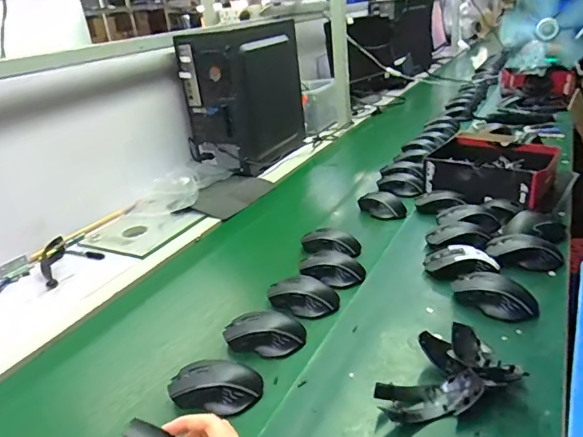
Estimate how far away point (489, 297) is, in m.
0.677
